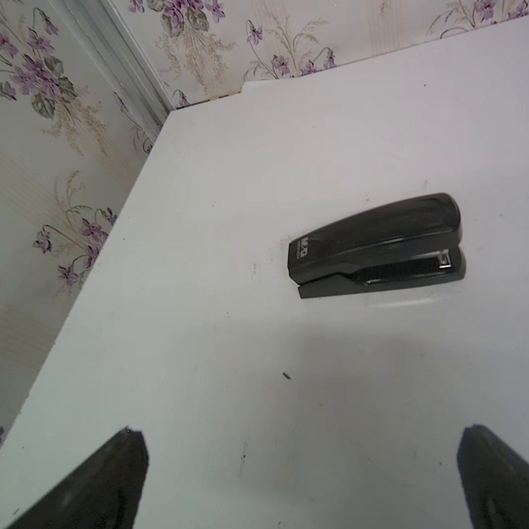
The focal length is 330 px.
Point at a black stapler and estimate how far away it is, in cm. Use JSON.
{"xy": [375, 246], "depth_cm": 18.5}
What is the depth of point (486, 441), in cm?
8.5
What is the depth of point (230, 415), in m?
0.198
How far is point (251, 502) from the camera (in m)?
0.169
